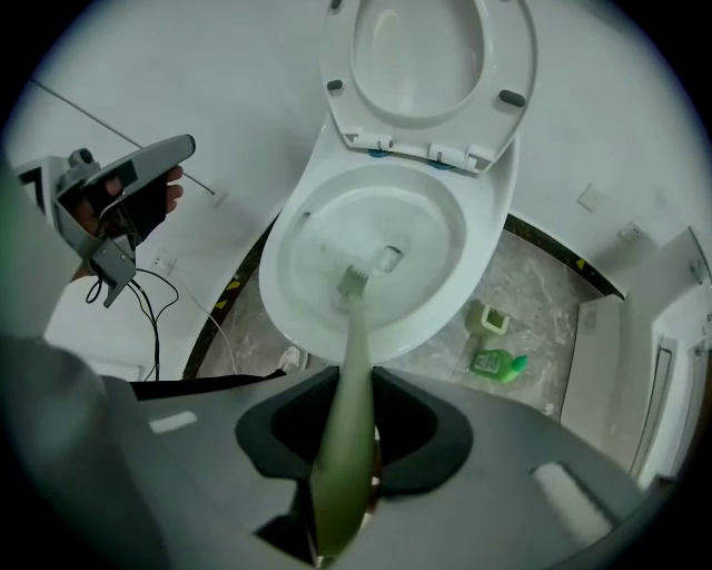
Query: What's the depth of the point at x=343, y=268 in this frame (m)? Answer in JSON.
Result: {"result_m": 0.389}
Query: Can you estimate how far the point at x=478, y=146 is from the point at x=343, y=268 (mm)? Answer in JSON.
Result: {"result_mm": 359}
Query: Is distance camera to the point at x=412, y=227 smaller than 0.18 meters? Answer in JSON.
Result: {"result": false}
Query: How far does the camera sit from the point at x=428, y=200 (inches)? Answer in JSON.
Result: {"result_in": 12.5}
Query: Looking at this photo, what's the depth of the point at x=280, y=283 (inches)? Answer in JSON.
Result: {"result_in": 10.7}
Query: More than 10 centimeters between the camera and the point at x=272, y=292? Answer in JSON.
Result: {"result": true}
